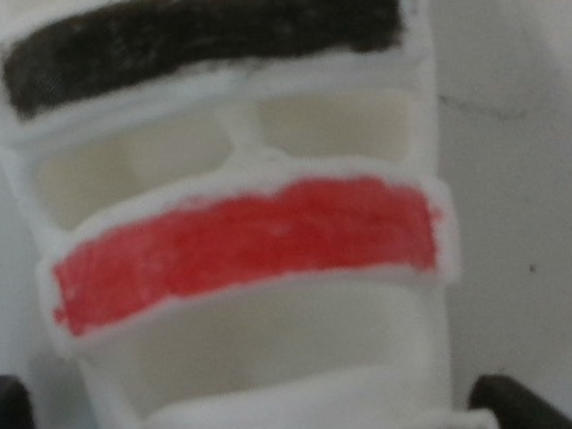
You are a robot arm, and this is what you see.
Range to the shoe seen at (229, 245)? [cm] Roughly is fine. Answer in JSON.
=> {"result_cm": 8}
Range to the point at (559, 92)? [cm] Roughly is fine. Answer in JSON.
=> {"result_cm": 12}
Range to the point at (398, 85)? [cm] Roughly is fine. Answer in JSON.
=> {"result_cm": 8}
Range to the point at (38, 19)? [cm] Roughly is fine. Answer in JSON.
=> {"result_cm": 8}
